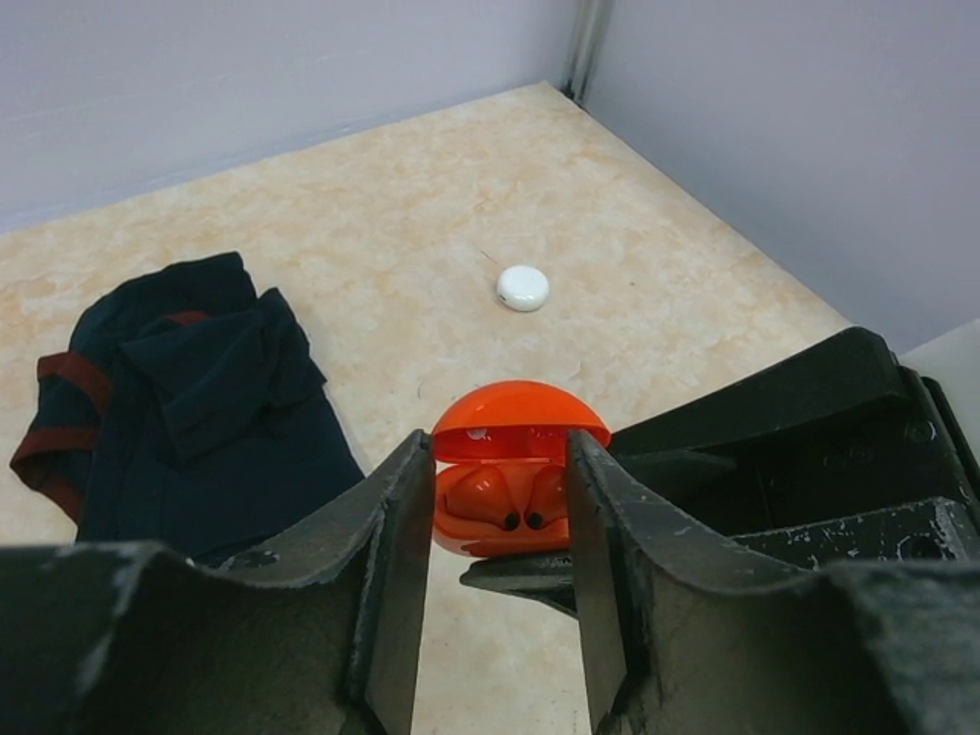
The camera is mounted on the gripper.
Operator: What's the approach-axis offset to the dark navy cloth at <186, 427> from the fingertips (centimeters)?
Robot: Around 13 cm forward.
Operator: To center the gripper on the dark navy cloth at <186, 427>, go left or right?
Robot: left
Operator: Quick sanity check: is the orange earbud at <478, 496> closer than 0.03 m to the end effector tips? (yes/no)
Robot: Yes.
